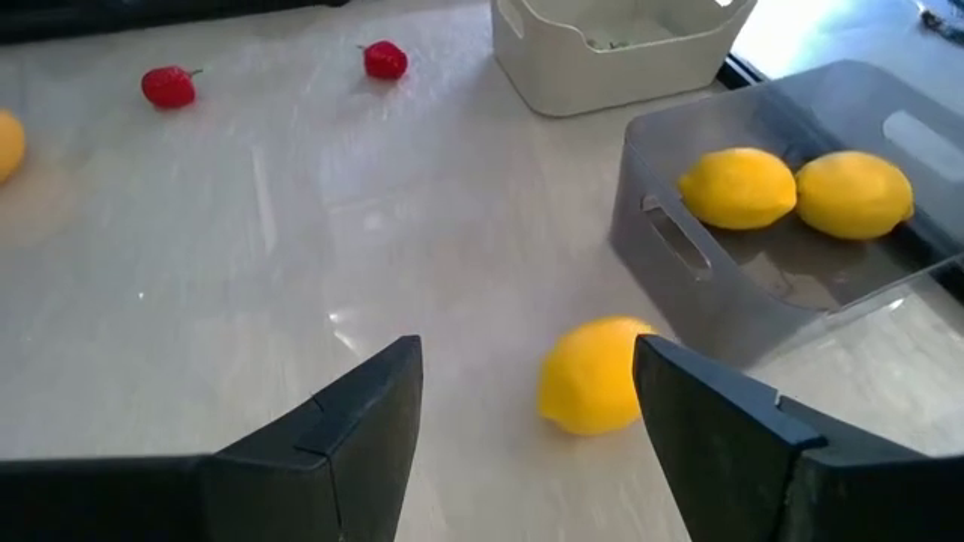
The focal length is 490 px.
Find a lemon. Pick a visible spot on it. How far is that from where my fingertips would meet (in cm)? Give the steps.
Where the fingertips would meet: at (538, 354), depth: about 10.9 cm
Lemon: at (595, 375), depth: about 21.6 cm
Ahead = object depth - fingertip depth = 21.6 - 10.9 = 10.7 cm
Right of the fingertips: about 3.6 cm
Down from the fingertips: about 2.8 cm
Distance = sqrt(ahead^2 + right^2 + down^2) = sqrt(10.7^2 + 3.6^2 + 2.8^2) = 11.6 cm
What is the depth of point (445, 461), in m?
0.237
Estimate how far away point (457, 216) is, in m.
0.332
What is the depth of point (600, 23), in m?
0.479
